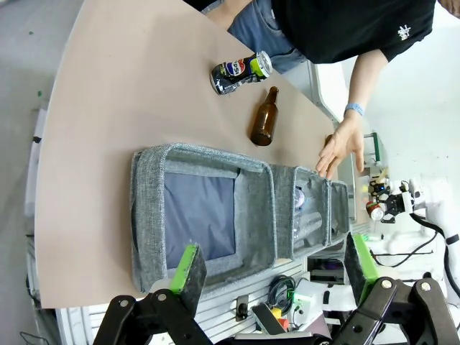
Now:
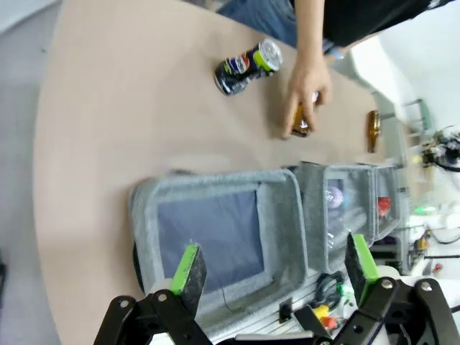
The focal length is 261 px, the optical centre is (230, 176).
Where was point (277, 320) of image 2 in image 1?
[233, 318]
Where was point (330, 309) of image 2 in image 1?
[282, 313]
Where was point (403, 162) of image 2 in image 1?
[353, 190]
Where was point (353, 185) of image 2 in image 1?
[311, 193]
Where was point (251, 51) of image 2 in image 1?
[248, 58]
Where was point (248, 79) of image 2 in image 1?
[240, 82]
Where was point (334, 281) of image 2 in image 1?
[285, 287]
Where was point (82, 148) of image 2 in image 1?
[96, 107]
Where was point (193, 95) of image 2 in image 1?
[192, 87]
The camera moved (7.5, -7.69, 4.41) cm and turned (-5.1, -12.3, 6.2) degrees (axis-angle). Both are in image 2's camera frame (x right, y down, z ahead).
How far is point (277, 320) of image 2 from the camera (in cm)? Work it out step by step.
Match in image 1: (233, 318)
Lens distortion: too large to triangulate
Estimated depth ~ 70.6 cm
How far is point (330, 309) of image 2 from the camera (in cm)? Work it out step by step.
Match in image 1: (282, 313)
Lens distortion: too large to triangulate
Estimated depth ~ 82.8 cm
